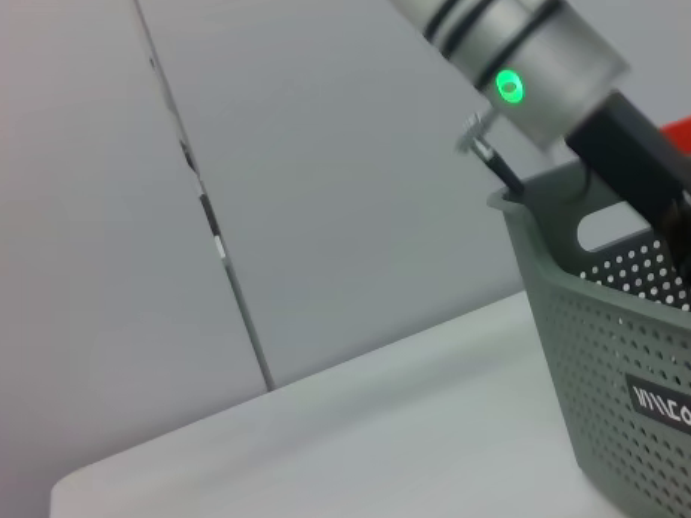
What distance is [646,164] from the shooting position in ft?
1.551

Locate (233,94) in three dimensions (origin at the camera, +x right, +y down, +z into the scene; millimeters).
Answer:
(-110, -162, 898)

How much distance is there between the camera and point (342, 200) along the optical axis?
37.16 inches

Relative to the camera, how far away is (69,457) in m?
0.923

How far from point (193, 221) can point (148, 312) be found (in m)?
0.101

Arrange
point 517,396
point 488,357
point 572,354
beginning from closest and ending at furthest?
point 572,354 → point 517,396 → point 488,357

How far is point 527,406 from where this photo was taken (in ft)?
2.350

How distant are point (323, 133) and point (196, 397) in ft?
0.988

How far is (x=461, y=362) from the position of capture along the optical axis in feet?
2.787

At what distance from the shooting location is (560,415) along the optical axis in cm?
68.5

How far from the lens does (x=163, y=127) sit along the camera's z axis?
88.8 cm

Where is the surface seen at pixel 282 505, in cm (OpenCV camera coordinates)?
(-4.7, 18.6, 69.1)

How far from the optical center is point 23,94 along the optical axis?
85.4cm

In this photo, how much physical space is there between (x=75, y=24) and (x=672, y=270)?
0.574 metres

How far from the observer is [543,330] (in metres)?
0.552

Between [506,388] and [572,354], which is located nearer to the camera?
[572,354]

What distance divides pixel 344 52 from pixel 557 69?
1.585ft

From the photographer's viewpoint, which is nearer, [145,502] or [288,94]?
[145,502]

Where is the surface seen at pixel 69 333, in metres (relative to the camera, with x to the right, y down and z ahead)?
(-0.267, 0.072, 0.902)

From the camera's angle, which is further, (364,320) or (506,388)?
(364,320)

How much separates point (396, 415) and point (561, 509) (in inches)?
9.30

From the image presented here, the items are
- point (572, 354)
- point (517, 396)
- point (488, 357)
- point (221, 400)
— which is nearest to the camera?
point (572, 354)

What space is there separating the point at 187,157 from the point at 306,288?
0.181m
